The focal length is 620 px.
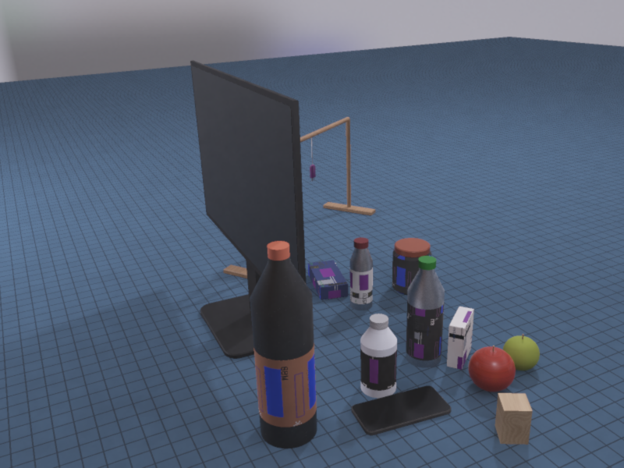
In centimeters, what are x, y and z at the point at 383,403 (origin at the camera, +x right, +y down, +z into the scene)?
(11.5, 27.4, 99.9)

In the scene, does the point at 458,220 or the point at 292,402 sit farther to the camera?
the point at 458,220

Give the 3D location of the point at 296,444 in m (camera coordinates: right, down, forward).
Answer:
(-0.024, 0.313, 0.921)

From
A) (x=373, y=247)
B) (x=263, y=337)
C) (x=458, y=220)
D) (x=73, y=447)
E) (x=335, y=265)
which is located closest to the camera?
(x=263, y=337)

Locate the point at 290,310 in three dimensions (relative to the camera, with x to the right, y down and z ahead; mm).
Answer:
(-29, 103, 836)

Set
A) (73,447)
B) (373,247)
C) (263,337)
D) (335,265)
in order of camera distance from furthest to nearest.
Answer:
(373,247) → (335,265) → (73,447) → (263,337)

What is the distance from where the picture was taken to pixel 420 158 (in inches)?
92.87

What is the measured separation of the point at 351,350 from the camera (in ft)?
3.81

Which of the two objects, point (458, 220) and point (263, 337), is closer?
point (263, 337)

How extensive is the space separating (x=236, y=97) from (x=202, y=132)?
0.29m

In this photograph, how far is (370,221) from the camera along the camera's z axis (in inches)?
69.78

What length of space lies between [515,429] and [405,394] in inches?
7.28

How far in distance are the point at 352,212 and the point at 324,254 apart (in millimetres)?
308

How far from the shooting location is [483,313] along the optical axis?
1268 millimetres

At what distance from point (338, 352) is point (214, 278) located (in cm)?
43.3

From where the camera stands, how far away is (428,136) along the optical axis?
268.6 centimetres

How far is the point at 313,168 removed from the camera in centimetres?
160.9

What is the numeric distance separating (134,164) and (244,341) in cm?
143.1

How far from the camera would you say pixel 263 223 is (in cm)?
105.6

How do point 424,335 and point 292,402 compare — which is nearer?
point 292,402

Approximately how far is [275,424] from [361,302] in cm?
43.4

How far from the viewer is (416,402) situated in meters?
1.00

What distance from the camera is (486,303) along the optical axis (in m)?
1.31
